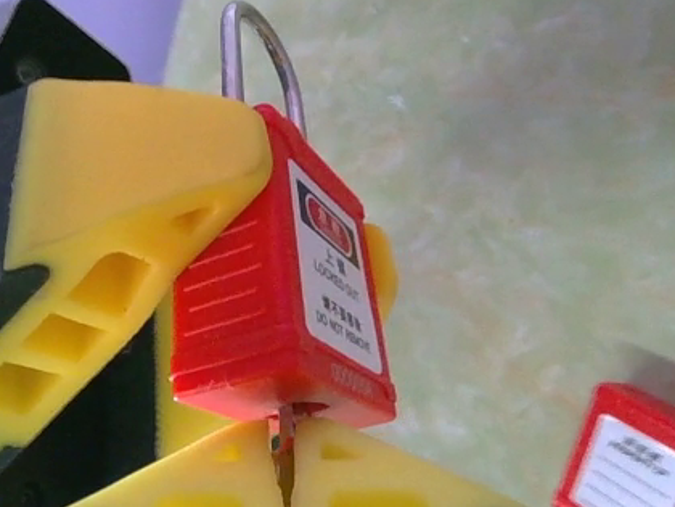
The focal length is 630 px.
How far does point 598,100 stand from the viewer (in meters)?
0.240

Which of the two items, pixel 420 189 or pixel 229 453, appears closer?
pixel 229 453

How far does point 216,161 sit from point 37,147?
0.026 m

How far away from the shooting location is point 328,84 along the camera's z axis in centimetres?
36.4

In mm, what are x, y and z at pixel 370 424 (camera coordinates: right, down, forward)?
(5, 28, 108)

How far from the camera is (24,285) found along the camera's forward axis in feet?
0.264

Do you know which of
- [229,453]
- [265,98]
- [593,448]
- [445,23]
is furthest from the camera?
[265,98]

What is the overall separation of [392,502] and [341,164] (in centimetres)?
28.5

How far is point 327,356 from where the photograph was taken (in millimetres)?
90

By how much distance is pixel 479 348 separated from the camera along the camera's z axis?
10.58 inches

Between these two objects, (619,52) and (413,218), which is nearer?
(619,52)

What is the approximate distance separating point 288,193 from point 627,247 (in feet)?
0.559

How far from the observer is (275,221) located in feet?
0.300

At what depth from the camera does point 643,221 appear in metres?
0.225

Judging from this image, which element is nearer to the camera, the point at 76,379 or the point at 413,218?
the point at 76,379

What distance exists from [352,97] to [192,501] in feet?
0.978

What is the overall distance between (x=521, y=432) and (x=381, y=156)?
0.480 feet

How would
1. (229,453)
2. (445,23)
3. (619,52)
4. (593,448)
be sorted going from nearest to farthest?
(229,453)
(593,448)
(619,52)
(445,23)

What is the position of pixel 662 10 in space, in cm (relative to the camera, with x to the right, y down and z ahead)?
(11.5, -8.6, 22.5)

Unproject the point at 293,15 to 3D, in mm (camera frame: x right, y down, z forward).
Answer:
(-29, -157, 401)

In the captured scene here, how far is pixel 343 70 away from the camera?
1.170 feet

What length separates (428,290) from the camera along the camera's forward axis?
293mm

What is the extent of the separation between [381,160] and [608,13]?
12.4 centimetres
